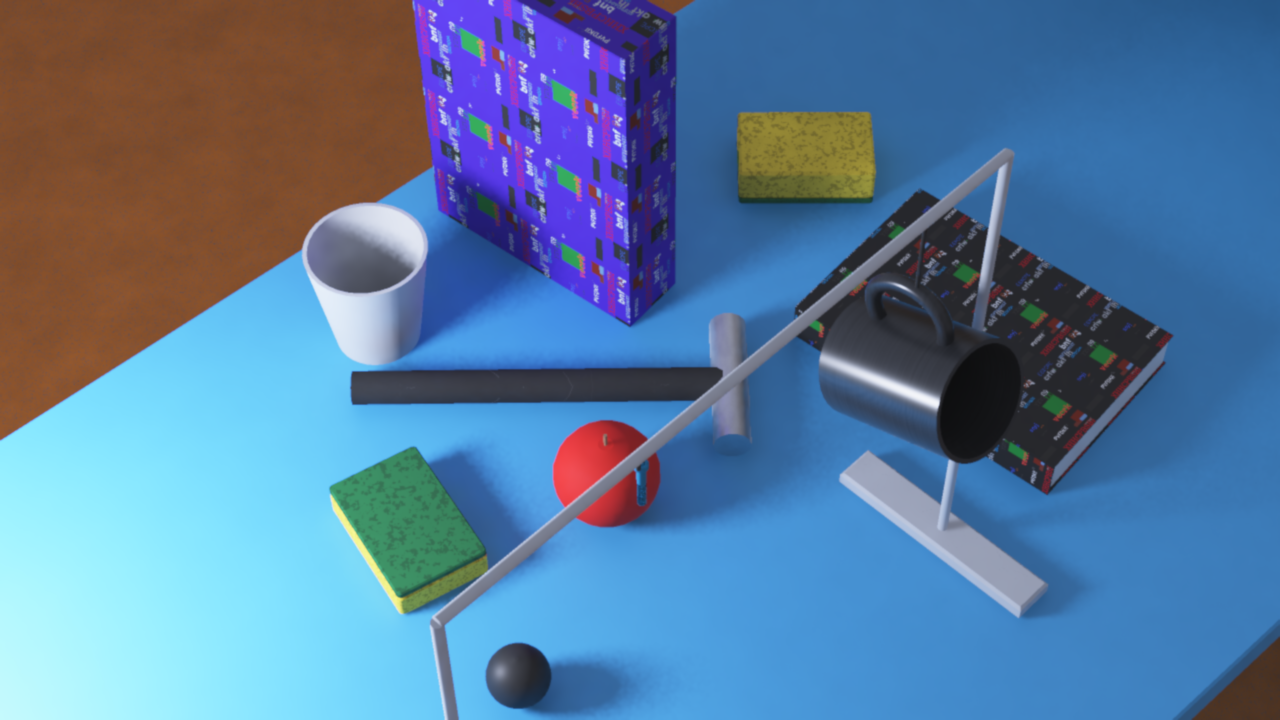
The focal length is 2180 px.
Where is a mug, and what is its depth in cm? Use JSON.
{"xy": [913, 368], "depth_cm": 122.6}
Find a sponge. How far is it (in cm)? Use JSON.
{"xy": [805, 157], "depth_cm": 167.7}
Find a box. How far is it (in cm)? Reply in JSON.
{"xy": [559, 137], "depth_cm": 151.4}
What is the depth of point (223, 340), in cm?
161.5
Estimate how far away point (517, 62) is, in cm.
148.7
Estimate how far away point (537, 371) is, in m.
1.56
